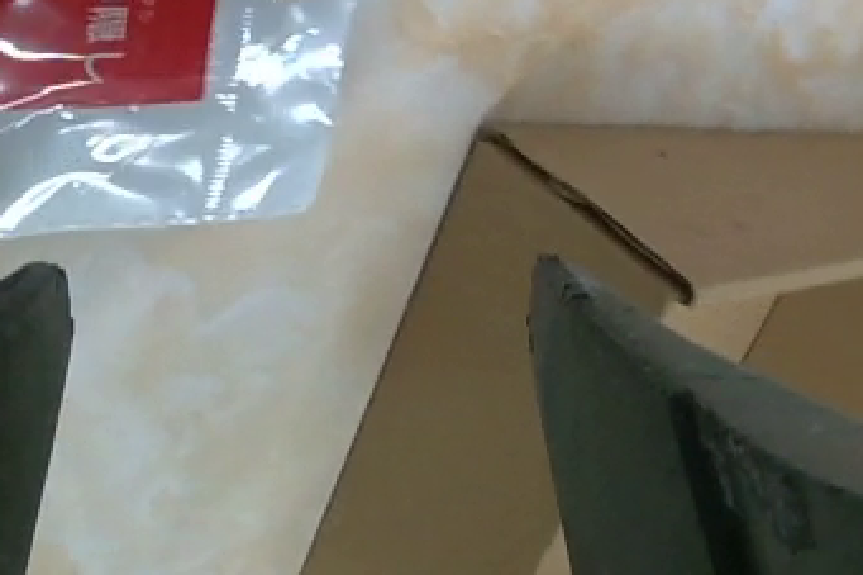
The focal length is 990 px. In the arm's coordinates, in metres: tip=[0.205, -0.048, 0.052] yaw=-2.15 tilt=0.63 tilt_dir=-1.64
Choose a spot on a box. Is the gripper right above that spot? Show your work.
Box: pixel (836, 262)
Going straight down, the gripper lands at: (173, 156)
Offset right in the picture ≈ 0.119 m
Offset up in the picture ≈ -0.033 m
Picture right, in the arm's axes = (cos(yaw), sin(yaw)) = (cos(-2.15), sin(-2.15)) = (-0.547, -0.837)
Picture up, in the arm's axes = (-sin(yaw), cos(yaw)) = (0.837, -0.547)
Move = offset right × picture right + offset up × picture up = 0.119 × (-0.547, -0.837) + (-0.033) × (0.837, -0.547) = (-0.093, -0.082) m
Target = tip + move = (0.205, -0.048) + (-0.093, -0.082) = (0.112, -0.130) m
Length of the move = √((-0.093)² + (-0.082)²) = 0.124 m
Lined up (within 0.02 m)? 0.124 ≥ 0.02, so no
